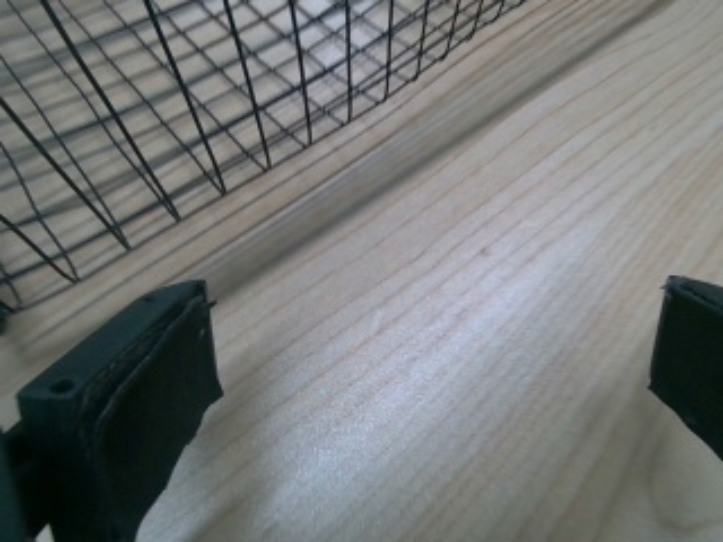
Question: Estimate the camera's range to the spot at x=593, y=132.
Answer: Approx. 14.7 cm

Question: Does the camera see the spot at x=430, y=488 at a greater distance than the spot at x=665, y=208? True or false?
Answer: False

Question: How far is the spot at x=446, y=168 from where the picture was taken?
Answer: Approx. 14.2 cm

Question: The spot at x=335, y=193 further away than the spot at x=450, y=482? True or false?
Answer: True

Question: depth of the spot at x=414, y=504
Answer: Approx. 9.9 cm

Question: Find the real distance, not the image one, between the spot at x=593, y=132 and the spot at x=450, y=482.
Answer: Approx. 11.2 cm

Question: Distance from the spot at x=335, y=193 to the spot at x=430, y=488?
Answer: Approx. 8.0 cm

